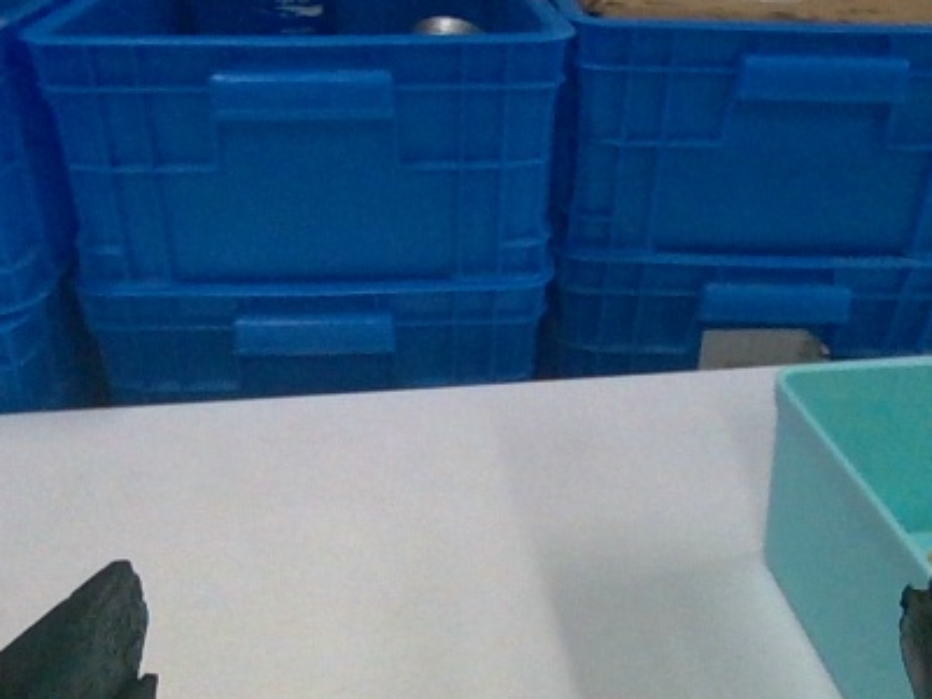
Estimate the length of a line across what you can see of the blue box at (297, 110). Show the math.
Real size: about 29.1 cm
Edges: (56, 114), (552, 106)
Size in pixels = sqrt((552 - 56)^2 + (114 - 106)^2) = 496 px
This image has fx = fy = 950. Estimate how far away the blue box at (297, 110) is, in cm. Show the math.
Depth = focal length * real size / size in pixels = 950 * 29.1 / 496 = 55.7 cm
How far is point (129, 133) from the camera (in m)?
0.55
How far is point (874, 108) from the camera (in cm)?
61.1
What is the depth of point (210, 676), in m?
0.40
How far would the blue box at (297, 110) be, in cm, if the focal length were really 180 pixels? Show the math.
Depth = focal length * real size / size in pixels = 180 * 29.1 / 496 = 10.6 cm
